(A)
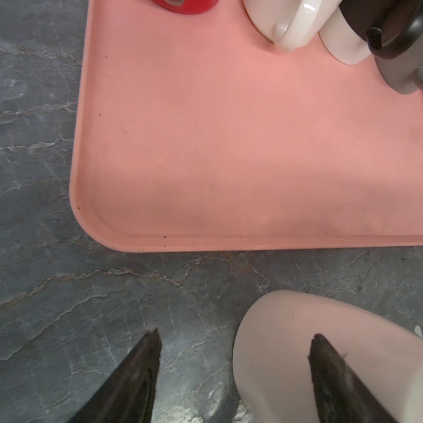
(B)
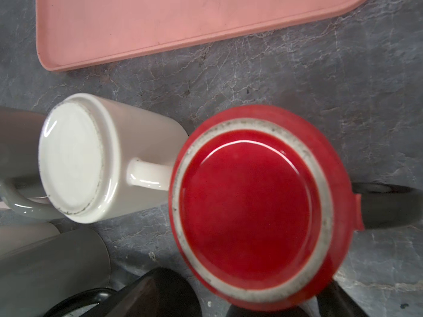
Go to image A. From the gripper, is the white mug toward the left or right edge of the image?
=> Right
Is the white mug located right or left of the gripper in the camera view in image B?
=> Left
